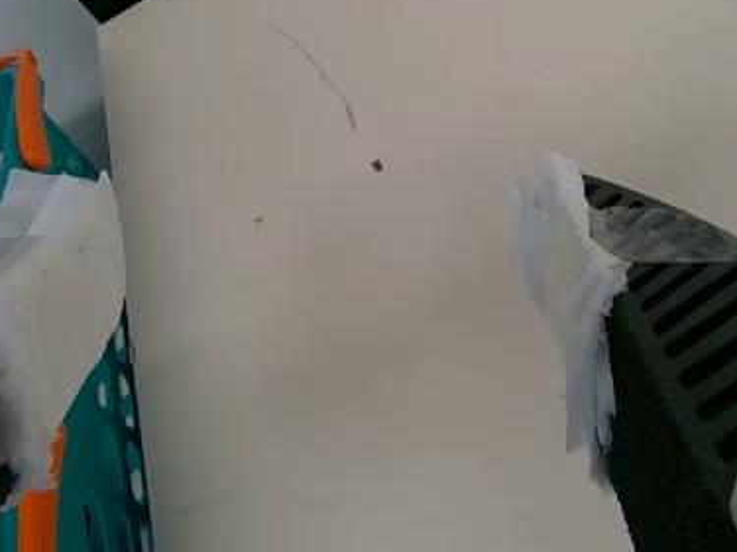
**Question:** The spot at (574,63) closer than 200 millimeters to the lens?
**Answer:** no

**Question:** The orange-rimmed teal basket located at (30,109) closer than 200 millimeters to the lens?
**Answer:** no

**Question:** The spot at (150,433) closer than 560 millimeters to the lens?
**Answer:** yes

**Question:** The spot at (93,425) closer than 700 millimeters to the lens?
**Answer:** yes

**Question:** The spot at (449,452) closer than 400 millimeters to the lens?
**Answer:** yes

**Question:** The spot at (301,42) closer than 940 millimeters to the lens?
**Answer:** yes

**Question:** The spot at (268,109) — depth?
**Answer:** ~370 millimeters

